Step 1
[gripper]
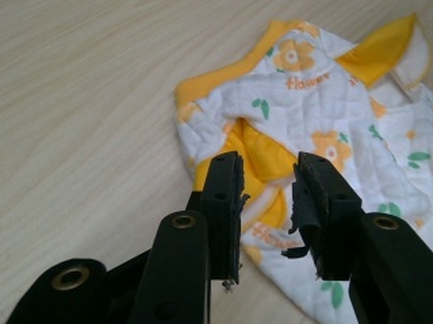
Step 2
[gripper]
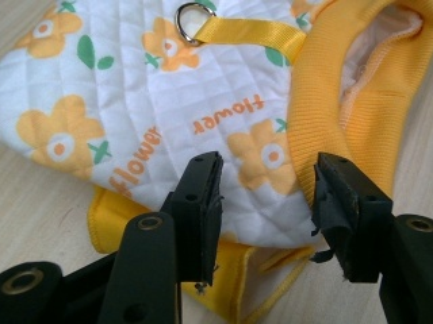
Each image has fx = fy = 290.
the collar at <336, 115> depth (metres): 0.10
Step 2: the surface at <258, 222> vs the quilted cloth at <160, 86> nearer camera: surface at <258, 222>
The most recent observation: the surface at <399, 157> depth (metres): 0.14
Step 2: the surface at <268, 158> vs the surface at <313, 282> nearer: surface at <268, 158>
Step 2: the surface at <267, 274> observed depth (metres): 0.12
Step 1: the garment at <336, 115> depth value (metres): 0.18
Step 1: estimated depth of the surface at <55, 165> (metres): 0.19
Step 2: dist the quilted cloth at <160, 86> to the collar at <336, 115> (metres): 0.07
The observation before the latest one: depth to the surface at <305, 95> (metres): 0.19
